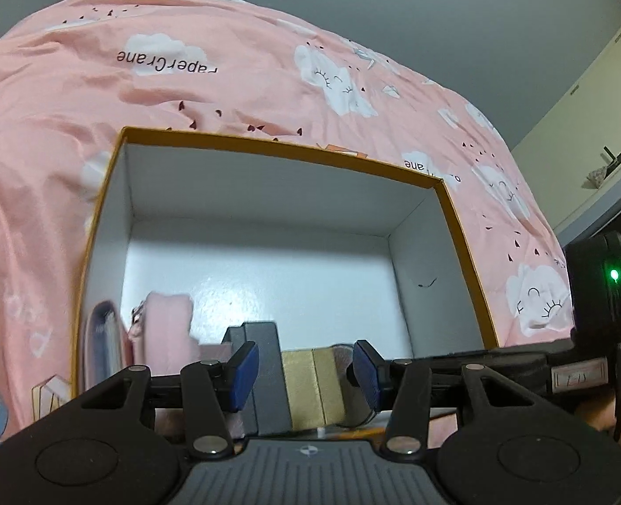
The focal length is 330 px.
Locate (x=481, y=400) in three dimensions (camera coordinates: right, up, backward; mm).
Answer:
(44, -37, -70)

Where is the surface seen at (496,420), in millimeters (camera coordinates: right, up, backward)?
(43, -38, -60)

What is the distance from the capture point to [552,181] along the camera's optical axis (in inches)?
71.09

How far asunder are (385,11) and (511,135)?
1350 mm

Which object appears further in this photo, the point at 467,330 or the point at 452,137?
the point at 452,137

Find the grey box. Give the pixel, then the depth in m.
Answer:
(269, 373), 0.204 m

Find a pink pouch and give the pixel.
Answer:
[165,324]

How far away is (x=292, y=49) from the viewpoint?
23.32 inches

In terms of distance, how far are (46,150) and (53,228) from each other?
81 millimetres

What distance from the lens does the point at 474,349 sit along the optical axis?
25.8 centimetres

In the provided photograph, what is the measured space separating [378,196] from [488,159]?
778mm

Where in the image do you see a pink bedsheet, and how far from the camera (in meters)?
(42,130), 0.219 meters

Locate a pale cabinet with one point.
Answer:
(593, 121)

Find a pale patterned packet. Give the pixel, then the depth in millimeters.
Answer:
[104,346], 147 millimeters

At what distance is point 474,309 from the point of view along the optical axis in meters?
0.265

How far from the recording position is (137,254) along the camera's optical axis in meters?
0.279

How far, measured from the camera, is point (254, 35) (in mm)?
540

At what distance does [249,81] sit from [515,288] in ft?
1.739

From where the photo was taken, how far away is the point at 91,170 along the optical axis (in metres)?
0.244

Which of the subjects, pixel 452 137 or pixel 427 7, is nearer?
pixel 452 137

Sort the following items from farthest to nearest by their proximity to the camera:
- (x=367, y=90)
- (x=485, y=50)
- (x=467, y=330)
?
(x=485, y=50) → (x=367, y=90) → (x=467, y=330)
